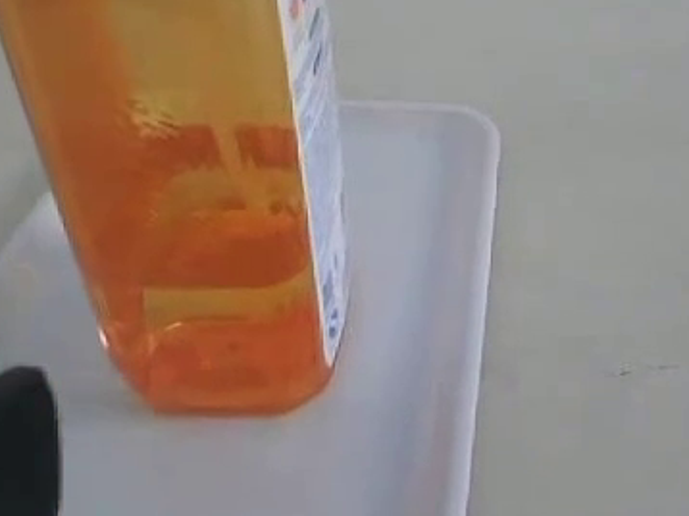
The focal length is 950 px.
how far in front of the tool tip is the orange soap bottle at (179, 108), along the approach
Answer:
145 mm
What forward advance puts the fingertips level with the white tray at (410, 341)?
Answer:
211 mm
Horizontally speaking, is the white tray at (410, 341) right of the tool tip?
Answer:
no
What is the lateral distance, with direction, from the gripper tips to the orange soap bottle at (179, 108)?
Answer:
left 74 mm
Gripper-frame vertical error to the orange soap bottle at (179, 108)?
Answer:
up 2 mm
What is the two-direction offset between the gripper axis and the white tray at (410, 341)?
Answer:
left 17 mm, then down 107 mm
